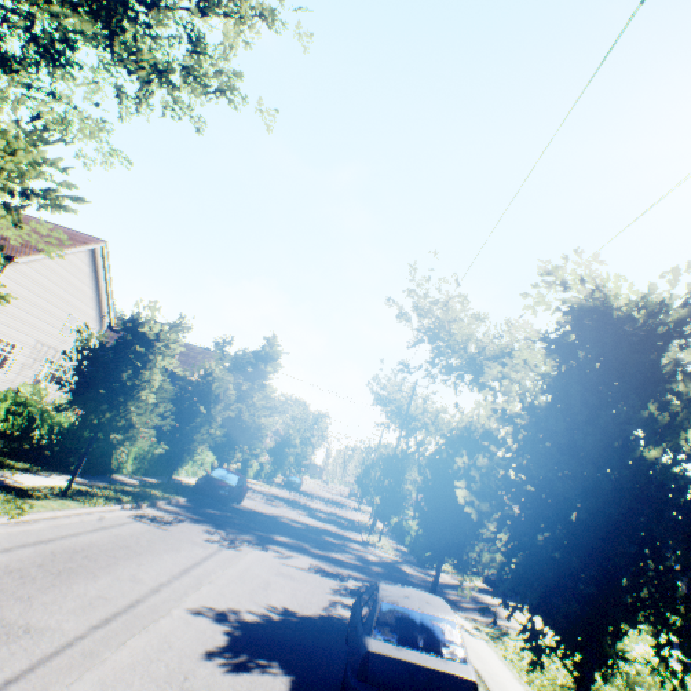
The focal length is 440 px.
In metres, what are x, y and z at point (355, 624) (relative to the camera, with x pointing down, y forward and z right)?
(4.76, 7.47, 0.20)

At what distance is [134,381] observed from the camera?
14.4 metres

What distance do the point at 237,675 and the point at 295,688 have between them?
3.04 ft

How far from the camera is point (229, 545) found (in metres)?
14.6

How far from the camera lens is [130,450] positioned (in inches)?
832

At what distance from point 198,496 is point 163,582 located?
1380 centimetres

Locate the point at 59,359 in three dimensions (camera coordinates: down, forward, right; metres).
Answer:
(1.02, 31.15, -19.37)

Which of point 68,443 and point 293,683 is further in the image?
point 68,443

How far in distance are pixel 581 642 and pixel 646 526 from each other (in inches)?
62.2

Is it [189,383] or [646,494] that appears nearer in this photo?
[646,494]

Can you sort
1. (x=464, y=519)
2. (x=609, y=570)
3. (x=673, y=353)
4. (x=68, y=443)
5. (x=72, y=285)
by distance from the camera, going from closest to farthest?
(x=609, y=570) < (x=673, y=353) < (x=464, y=519) < (x=68, y=443) < (x=72, y=285)

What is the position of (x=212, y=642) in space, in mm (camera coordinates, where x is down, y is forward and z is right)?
(4949, 7427, -2185)

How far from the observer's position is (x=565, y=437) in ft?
18.1

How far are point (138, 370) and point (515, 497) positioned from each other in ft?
40.0

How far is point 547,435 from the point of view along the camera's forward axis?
570 cm

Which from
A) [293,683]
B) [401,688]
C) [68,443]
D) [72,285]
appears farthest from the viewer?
[72,285]

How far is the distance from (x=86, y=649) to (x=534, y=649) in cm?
576

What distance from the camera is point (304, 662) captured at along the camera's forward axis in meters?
7.79

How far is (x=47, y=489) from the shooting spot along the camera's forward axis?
1358cm

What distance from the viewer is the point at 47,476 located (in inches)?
603

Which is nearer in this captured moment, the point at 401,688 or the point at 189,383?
the point at 401,688

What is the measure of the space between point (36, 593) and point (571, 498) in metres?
8.08

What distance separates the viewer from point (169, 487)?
21726 mm
